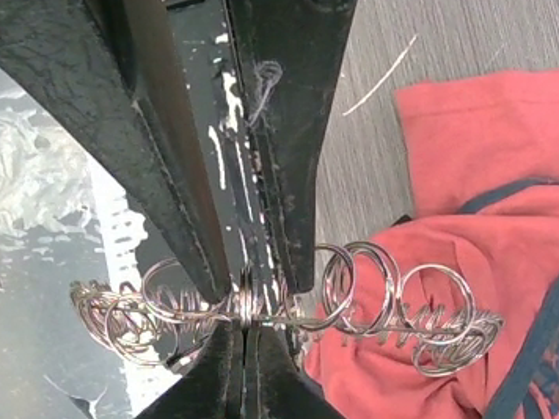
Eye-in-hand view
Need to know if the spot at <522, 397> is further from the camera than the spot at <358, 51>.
no
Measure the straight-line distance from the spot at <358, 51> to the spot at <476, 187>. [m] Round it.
about 0.14 metres
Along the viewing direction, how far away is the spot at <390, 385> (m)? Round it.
about 0.39 metres
